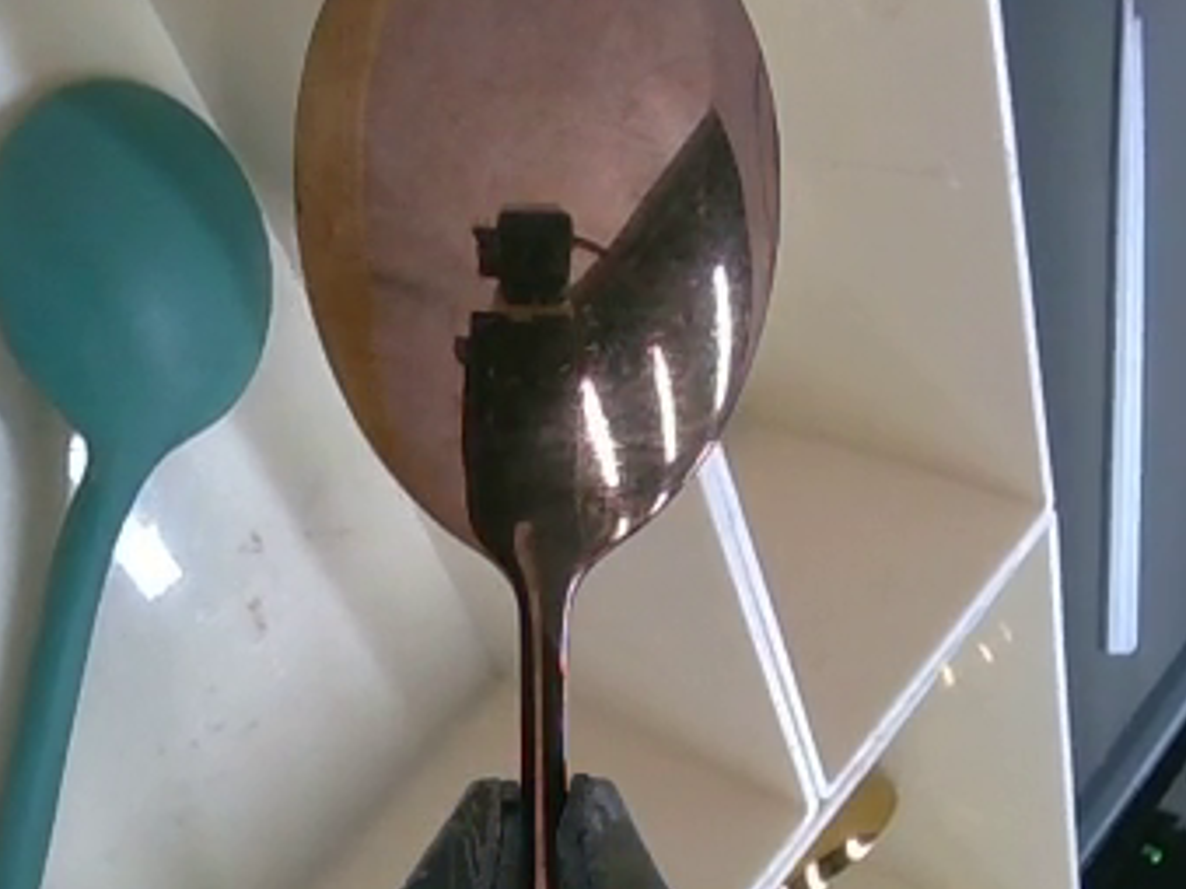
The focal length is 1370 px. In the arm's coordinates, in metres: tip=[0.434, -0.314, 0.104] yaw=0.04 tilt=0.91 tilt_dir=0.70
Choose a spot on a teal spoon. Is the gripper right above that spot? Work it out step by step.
Teal spoon: at (131, 274)
Where the gripper would land: (169, 634)
Offset right in the image ~ -0.008 m
Offset up in the image ~ 0.053 m
Image right, in the arm's axes = (cos(yaw), sin(yaw)) = (cos(0.04), sin(0.04)) = (0.999, 0.040)
Image up, in the arm's axes = (-sin(yaw), cos(yaw)) = (-0.040, 0.999)
Move = offset right * image right + offset up * image up = -0.008 * (0.999, 0.040) + 0.053 * (-0.040, 0.999) = (-0.010, 0.053) m
Target = tip + move = (0.434, -0.314) + (-0.010, 0.053) = (0.424, -0.261) m
Length of the move = sqrt((-0.010)**2 + 0.053**2) = 0.054 m
Lined up (within 0.02 m)? 0.054 >= 0.02, so no
